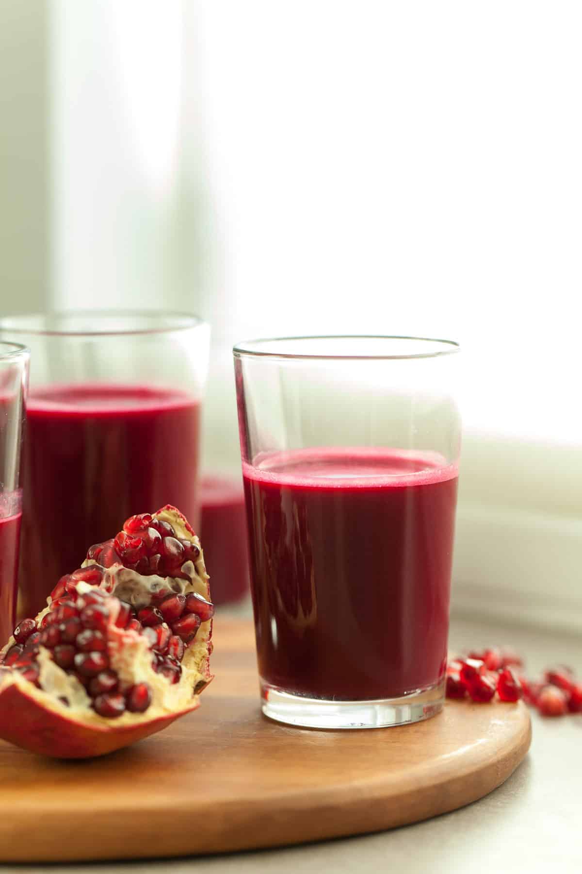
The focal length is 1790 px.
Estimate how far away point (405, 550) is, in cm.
55.8
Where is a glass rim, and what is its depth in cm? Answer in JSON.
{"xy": [344, 357], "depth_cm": 55.0}
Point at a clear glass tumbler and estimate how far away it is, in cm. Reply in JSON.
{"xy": [349, 523], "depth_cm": 55.1}
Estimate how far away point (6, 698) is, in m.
0.51
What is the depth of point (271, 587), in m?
0.57
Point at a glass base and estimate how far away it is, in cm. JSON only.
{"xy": [351, 709], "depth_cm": 56.0}
